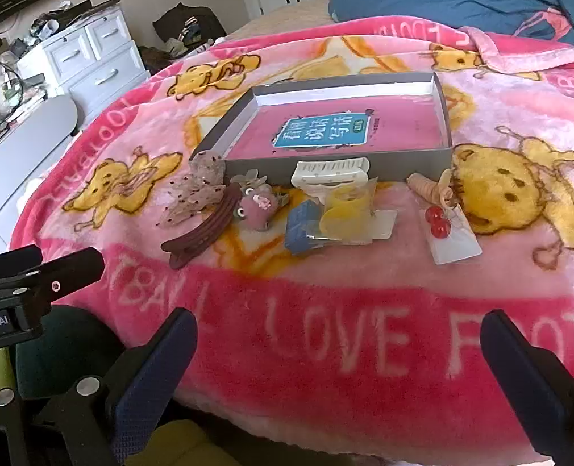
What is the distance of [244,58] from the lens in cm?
75.7

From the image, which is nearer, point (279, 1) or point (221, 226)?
point (221, 226)

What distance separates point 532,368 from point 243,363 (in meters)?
0.236

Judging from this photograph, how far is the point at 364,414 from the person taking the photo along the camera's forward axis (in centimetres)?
22.3

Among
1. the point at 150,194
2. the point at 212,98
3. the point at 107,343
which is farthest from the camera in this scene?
the point at 212,98

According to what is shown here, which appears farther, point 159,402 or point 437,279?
point 437,279

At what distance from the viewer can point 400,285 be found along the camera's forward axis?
25.6 cm

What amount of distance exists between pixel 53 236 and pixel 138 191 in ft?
0.538

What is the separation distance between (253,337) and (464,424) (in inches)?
6.91

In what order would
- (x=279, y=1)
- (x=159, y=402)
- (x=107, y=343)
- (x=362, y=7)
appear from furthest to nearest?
(x=279, y=1) > (x=362, y=7) > (x=107, y=343) > (x=159, y=402)

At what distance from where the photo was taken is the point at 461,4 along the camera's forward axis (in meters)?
0.536

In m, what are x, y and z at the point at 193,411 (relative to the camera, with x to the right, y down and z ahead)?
(-0.097, 0.173, 0.302)

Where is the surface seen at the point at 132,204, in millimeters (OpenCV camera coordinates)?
(-210, -36, 438)

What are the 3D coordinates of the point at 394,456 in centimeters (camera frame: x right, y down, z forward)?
(7.5, 17.3, 21.9)

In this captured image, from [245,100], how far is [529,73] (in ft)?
1.642

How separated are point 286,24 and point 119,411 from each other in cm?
137.0

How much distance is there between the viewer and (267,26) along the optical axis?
120.5cm

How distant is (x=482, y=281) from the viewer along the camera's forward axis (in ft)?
0.771

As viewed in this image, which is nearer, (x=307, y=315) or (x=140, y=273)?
(x=307, y=315)

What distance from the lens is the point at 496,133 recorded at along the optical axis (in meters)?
0.360

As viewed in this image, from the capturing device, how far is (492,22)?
536 millimetres

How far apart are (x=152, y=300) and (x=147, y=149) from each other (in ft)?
1.160

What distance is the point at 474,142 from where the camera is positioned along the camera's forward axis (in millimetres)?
362
